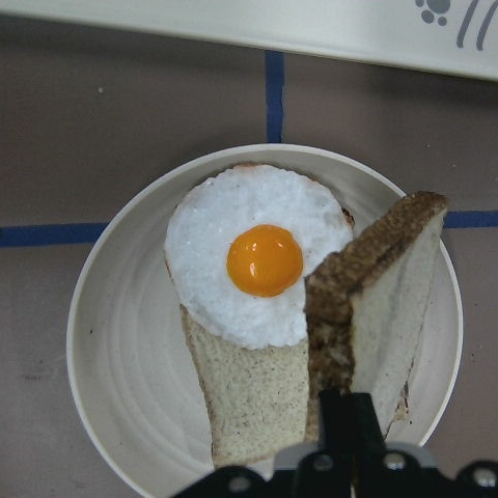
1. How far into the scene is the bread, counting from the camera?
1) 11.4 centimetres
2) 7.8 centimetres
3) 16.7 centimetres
3) 16.7 centimetres
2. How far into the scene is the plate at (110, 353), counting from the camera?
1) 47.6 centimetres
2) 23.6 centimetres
2) 23.6 centimetres
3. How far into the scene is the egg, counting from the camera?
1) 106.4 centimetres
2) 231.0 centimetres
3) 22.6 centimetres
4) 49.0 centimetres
3) 22.6 centimetres
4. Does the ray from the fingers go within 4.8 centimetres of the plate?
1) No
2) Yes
1) No
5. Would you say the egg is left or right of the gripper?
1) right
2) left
2) left
